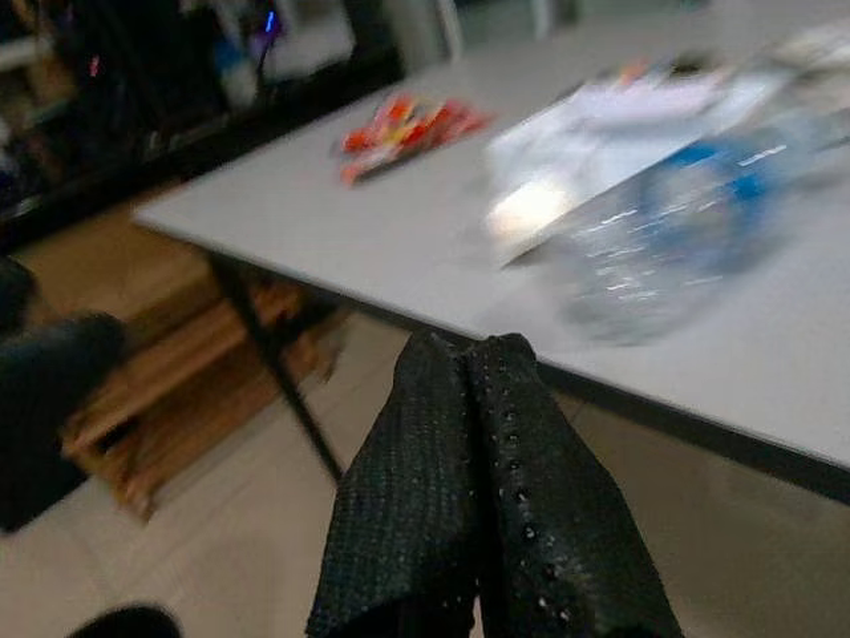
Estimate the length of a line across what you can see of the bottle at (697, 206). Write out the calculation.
Real size ≈ 5.9 cm
Edges: (669, 158), (734, 270)
Apparent size = √((734 − 669)² + (270 − 158)²) = 129 px
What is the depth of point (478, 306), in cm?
28.1
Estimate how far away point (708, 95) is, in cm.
33.1
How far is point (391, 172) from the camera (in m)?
0.522
